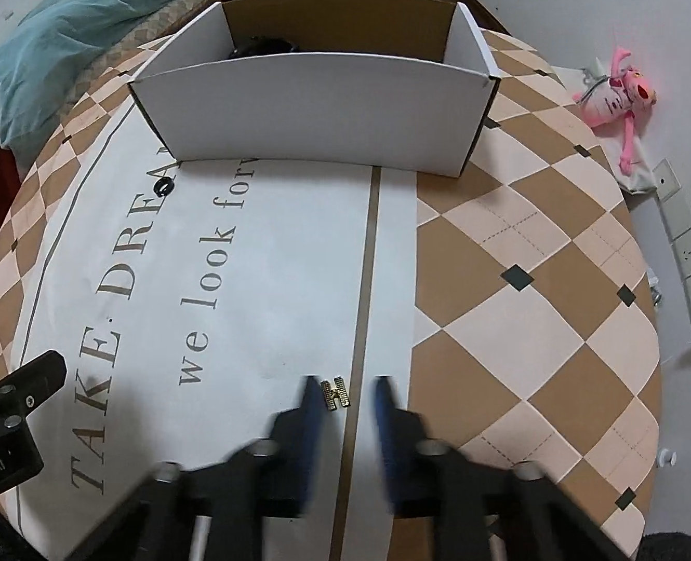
Going straight from the surface at (452, 401) to the surface at (542, 207) covers 12.5 centimeters.
Between the surface at (284, 455) and the surface at (457, 413), the greater distance from the camera belongs to the surface at (457, 413).
From the surface at (205, 492) to the surface at (457, 413) it is 10.2 centimeters.
